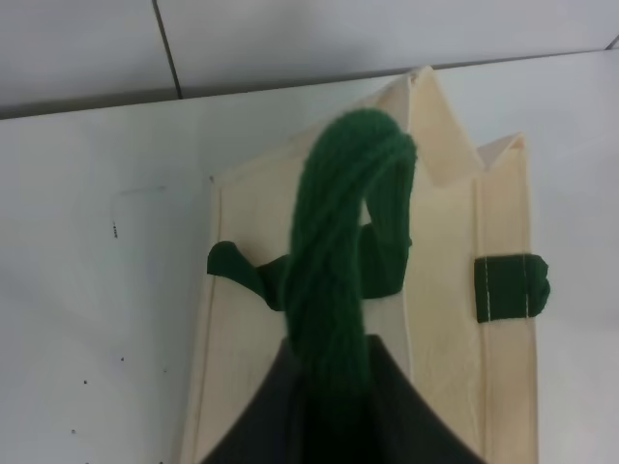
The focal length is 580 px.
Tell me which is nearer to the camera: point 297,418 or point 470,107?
point 297,418

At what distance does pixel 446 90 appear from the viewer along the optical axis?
0.55 metres

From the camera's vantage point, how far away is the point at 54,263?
0.48m

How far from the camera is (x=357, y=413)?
0.10 meters

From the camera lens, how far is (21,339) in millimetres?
461

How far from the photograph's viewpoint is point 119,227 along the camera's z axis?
0.49 m

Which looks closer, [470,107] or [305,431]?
[305,431]

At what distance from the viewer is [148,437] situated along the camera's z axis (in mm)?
449

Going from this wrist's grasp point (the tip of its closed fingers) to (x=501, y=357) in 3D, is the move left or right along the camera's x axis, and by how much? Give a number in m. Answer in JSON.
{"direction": "right", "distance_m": 0.144}

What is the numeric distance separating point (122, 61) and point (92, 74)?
34 mm

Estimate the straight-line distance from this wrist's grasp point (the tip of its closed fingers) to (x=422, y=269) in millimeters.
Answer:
354

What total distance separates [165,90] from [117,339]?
0.24m

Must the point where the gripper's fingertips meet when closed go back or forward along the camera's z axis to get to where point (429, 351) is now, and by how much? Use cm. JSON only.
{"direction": "forward", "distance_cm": 33.1}

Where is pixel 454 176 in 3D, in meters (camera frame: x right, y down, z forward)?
(0.117, -0.050, 0.495)

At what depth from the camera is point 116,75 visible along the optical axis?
20.82 inches

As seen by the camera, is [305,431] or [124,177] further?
[124,177]

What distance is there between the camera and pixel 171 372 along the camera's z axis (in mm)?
462

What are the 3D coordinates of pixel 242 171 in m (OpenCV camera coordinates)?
(-0.062, -0.055, 0.504)

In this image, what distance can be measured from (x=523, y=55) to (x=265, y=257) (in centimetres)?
32.7

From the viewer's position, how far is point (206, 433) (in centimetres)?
44.5

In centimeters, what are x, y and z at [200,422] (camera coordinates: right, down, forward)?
(-8.7, 14.2, 44.8)

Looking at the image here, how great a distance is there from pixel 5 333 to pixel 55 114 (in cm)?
18.9

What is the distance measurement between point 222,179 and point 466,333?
239mm

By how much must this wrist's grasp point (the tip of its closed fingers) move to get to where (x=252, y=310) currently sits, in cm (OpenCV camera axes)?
(-5.2, 2.9, 33.5)

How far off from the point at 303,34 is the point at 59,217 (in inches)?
10.07
